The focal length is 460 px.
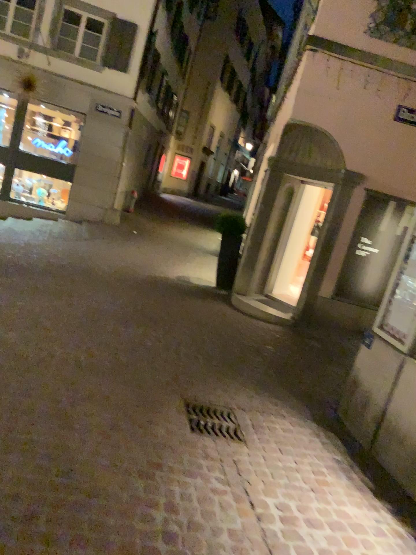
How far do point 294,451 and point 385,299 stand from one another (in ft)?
4.61

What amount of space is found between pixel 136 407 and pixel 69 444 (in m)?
0.71

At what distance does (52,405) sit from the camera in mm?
2771

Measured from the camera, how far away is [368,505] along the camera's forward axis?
259cm

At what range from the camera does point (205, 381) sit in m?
3.90

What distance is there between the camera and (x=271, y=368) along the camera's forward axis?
4.55 meters

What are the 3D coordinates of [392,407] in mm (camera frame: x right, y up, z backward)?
(1280, -942, -3193)

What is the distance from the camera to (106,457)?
7.76 feet

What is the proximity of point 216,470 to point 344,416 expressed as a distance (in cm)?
156

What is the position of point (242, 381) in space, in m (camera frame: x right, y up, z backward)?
(0.31, -0.98, -4.09)

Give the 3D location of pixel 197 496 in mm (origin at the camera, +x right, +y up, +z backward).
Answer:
(-50, -1102, -2260)

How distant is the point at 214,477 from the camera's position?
2482 millimetres

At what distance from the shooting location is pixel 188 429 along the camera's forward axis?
2.96 m

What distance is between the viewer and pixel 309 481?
270 cm

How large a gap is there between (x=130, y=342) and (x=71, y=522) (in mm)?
2532

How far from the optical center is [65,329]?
4.25m
